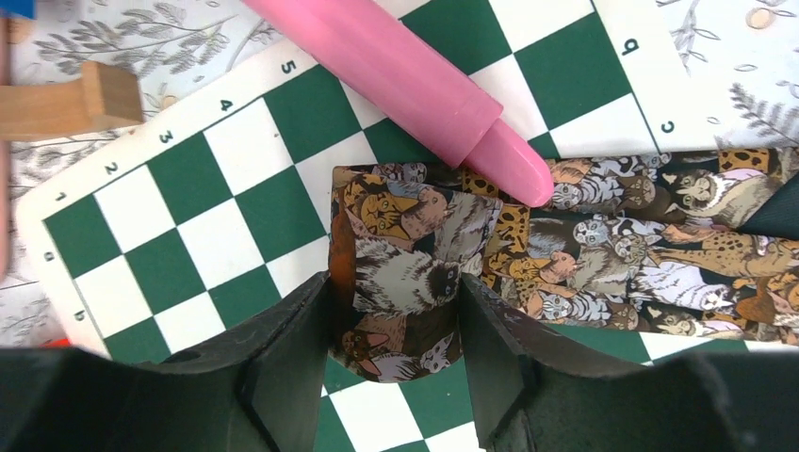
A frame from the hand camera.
**Question:** Left of the end effector or right of it, where's the pink pen at pixel (353, 37)?
a: right b: left
**Answer:** b

**Question:** Relative to the gripper, how far over to the left or right is the wooden block at pixel (92, 104)?
a: right by 0.14 m b: left by 0.14 m
**Answer:** b

**Question:** State whether the green-and-white chessboard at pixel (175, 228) appears left or right of the gripper.
a: left b: right
**Answer:** a

**Question:** How far forward along the approach axis does the pink pen at pixel (353, 37) sit relative to the gripper's fingertips?
a: 0.12 m b: 0.07 m c: 0.05 m d: 0.19 m
**Answer:** b

**Question:** Would a 0.03 m advance of the TCP along its approach vector fall short of the green-and-white chessboard?
a: Yes b: No
**Answer:** a

**Question:** Tell me how much farther the gripper must advance to line up with the wooden block at pixel (92, 104).
a: 0.15 m b: 0.08 m c: 0.28 m d: 0.04 m
**Answer:** b

